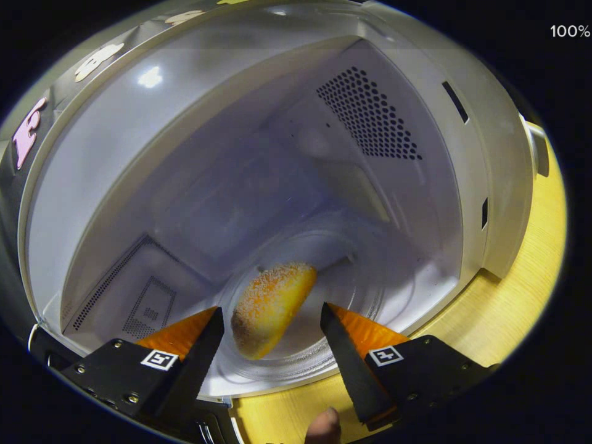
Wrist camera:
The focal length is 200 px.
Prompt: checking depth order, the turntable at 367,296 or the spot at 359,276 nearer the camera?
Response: Comparing the turntable at 367,296 and the spot at 359,276, the smaller distance from the camera belongs to the turntable at 367,296.

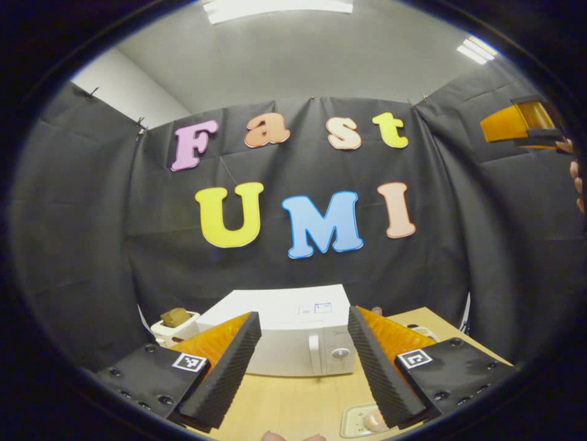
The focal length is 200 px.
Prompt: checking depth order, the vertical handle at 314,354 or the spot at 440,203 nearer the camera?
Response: Comparing the vertical handle at 314,354 and the spot at 440,203, the smaller distance from the camera belongs to the vertical handle at 314,354.

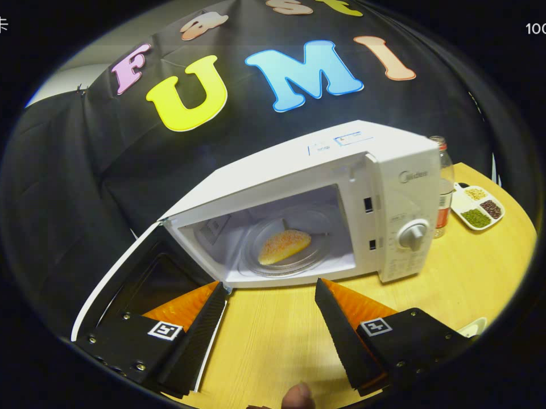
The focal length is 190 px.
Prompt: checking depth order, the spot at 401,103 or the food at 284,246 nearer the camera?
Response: Comparing the spot at 401,103 and the food at 284,246, the smaller distance from the camera belongs to the food at 284,246.

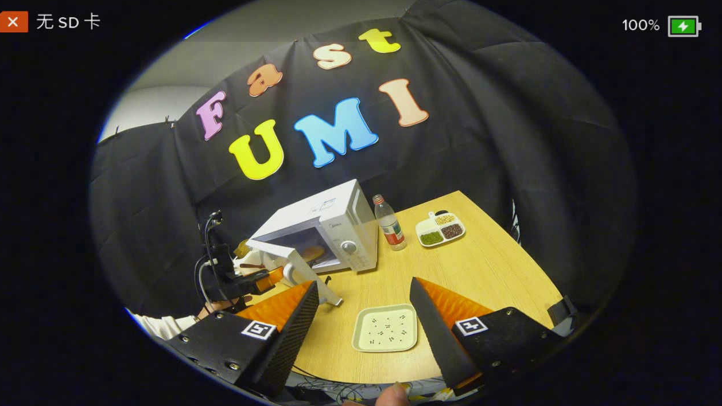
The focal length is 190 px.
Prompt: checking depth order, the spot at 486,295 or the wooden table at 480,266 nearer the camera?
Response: Comparing the spot at 486,295 and the wooden table at 480,266, the smaller distance from the camera belongs to the spot at 486,295.

